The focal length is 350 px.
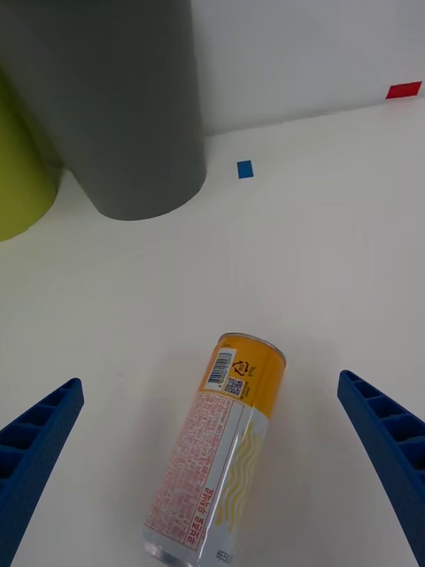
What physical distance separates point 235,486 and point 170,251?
0.24 m

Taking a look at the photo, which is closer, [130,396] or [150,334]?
[130,396]

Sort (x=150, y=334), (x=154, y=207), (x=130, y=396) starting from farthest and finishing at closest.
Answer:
(x=154, y=207) > (x=150, y=334) > (x=130, y=396)

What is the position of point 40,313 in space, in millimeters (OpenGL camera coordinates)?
(-170, -27, -350)

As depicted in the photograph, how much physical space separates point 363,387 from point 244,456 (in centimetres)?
10.2

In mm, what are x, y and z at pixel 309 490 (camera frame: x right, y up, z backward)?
(65, -132, -222)

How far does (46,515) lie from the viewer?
23.6 centimetres

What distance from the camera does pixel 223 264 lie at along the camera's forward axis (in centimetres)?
35.3

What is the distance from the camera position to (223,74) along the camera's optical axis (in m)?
0.46

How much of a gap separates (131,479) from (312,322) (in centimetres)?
18.6

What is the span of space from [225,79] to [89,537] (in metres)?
0.52

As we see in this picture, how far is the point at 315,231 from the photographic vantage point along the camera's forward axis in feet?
1.19

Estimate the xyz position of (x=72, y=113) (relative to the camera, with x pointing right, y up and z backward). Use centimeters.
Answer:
(-12.1, 15.3, -30.7)

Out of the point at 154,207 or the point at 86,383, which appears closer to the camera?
the point at 86,383

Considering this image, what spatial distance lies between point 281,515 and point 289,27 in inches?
20.18

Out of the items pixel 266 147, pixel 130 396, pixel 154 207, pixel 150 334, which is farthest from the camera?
pixel 266 147

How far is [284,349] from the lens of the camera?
285 mm

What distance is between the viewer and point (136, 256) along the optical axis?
0.38 meters

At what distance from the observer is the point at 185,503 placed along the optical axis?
0.602 ft

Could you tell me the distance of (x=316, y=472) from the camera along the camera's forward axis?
0.23m

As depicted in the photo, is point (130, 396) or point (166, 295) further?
point (166, 295)

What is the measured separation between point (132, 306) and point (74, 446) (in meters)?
0.13

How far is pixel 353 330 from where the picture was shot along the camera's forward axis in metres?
0.29
